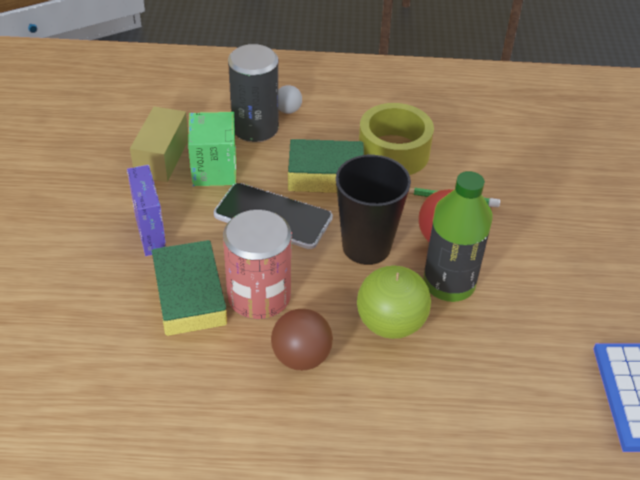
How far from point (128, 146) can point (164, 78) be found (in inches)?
6.34

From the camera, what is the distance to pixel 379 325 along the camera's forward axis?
3.100 feet

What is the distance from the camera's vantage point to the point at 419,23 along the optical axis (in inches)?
117.69

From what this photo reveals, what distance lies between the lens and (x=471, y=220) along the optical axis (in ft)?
3.077

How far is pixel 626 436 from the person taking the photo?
890 millimetres

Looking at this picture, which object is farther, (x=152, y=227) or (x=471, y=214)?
(x=152, y=227)

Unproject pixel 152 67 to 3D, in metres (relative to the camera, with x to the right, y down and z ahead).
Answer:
(-0.255, -0.263, 1.328)

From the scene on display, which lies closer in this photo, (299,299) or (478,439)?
(478,439)

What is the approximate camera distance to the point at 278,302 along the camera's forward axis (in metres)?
0.985

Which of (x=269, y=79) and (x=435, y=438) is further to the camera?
(x=269, y=79)

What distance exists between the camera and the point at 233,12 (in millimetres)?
3004

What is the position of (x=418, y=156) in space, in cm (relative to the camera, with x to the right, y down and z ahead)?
(13.1, -11.1, 115.8)

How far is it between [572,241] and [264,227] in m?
0.408

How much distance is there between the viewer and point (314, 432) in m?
0.899

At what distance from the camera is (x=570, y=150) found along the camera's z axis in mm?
1221

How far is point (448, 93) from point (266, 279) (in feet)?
1.672

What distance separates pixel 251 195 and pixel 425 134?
24.6 centimetres
